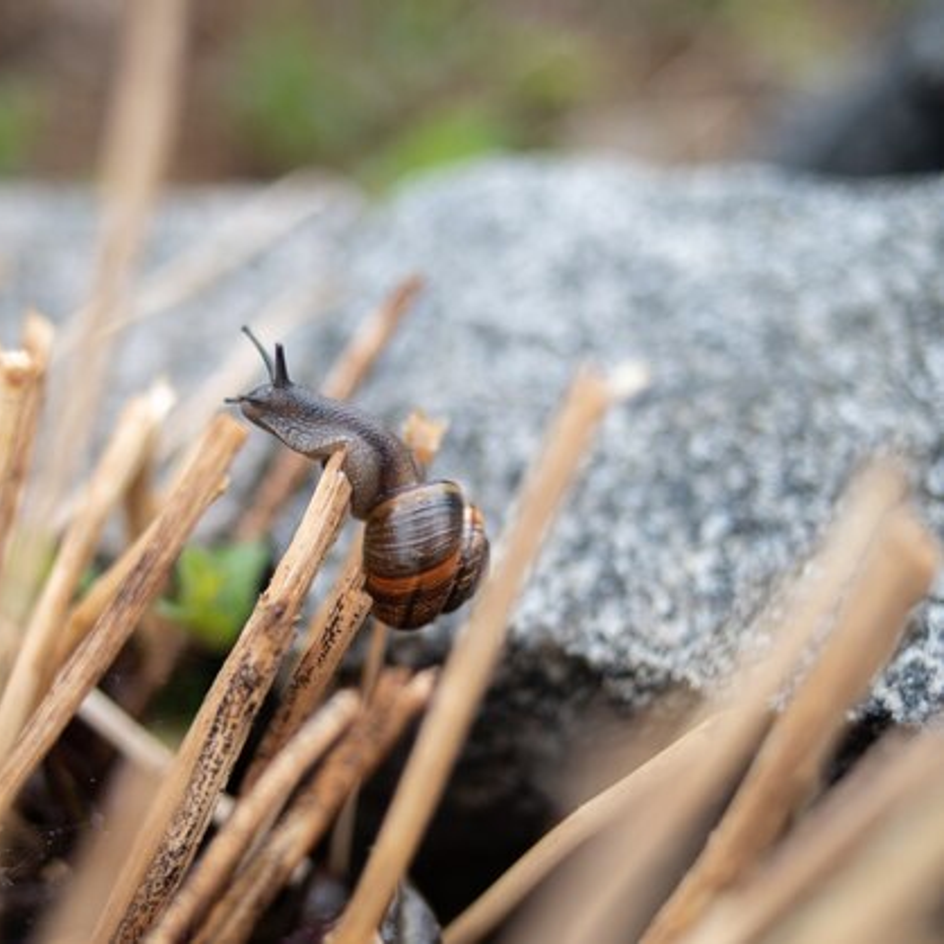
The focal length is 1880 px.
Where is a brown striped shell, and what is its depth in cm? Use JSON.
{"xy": [423, 554], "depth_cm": 22.1}
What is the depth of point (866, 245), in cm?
32.3
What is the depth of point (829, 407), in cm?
28.7
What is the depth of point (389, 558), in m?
0.223
